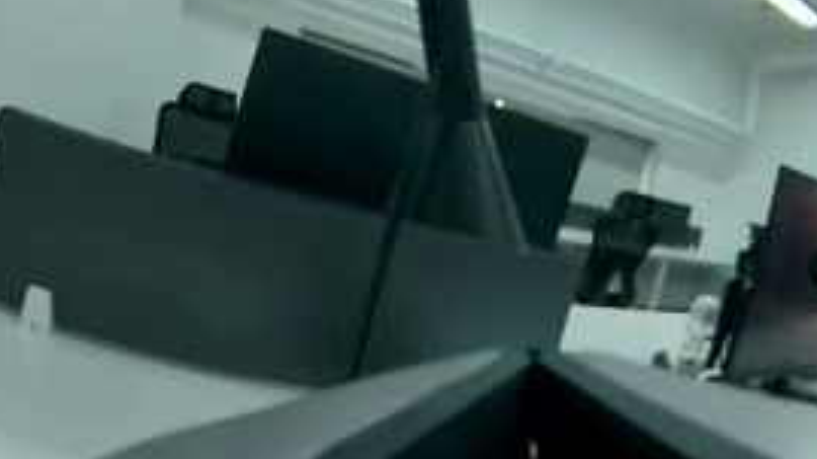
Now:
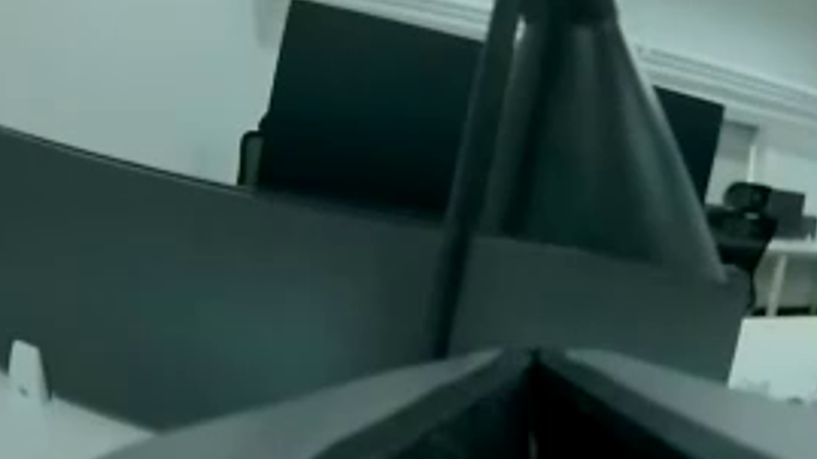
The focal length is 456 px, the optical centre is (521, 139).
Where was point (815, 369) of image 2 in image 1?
[646, 348]
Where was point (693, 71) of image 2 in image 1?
[602, 86]
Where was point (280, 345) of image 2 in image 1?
[252, 289]
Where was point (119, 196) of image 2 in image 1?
[138, 177]
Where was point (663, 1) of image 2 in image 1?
[581, 22]
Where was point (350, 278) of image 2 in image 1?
[306, 244]
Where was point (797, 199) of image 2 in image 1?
[683, 210]
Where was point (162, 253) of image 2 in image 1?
[169, 221]
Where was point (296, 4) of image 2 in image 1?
[264, 28]
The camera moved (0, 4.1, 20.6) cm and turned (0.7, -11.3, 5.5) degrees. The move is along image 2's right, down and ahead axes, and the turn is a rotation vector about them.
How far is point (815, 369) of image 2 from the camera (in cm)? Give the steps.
Same point in image 1: (646, 348)
Lens distortion: too large to triangulate
Depth ≈ 75.8 cm
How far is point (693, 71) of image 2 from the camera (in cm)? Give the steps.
Same point in image 1: (602, 86)
Lens distortion: small
With the camera's turn undone = (602, 86) rotated by (-0.7, 11.3, -5.5) degrees = (693, 76)
Parallax in y = 76 - 71 = 5 px, too small to triangulate
Depth ≈ 359.8 cm
